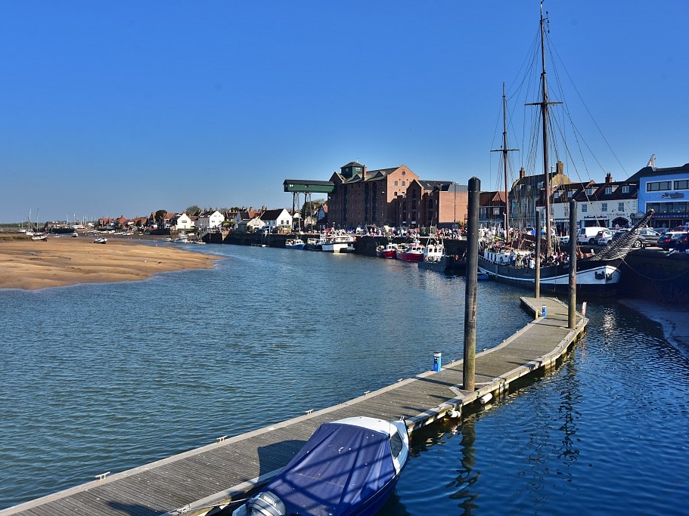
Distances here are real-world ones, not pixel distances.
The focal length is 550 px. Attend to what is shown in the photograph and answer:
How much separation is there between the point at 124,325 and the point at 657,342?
34998 mm

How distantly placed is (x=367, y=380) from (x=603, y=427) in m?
10.0

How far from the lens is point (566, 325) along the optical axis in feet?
117

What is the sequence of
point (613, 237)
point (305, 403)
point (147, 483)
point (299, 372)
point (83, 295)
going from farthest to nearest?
point (613, 237)
point (83, 295)
point (299, 372)
point (305, 403)
point (147, 483)

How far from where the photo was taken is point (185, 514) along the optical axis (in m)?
12.5

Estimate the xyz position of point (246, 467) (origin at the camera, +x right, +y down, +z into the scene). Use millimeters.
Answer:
(-2671, 5729, 14966)

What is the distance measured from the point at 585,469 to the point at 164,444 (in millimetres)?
13527

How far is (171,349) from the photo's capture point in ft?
102

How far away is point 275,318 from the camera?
42313 millimetres

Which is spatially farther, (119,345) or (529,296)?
(529,296)

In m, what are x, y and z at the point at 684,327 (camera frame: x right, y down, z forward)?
(23.79, 4.89, 39.19)

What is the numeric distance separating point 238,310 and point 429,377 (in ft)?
83.8

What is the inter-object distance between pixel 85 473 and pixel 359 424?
8422mm

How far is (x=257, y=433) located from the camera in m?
17.5

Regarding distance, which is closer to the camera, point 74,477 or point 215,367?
point 74,477

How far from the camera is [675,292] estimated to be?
49.6 metres

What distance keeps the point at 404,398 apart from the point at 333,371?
700 cm

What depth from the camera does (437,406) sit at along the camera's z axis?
2011 cm

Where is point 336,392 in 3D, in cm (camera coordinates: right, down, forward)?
(-34, 587, 2397)

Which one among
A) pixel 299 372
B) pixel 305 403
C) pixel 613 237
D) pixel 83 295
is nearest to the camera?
pixel 305 403

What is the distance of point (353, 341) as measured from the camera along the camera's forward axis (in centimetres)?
3465

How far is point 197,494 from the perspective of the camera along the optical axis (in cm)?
1341
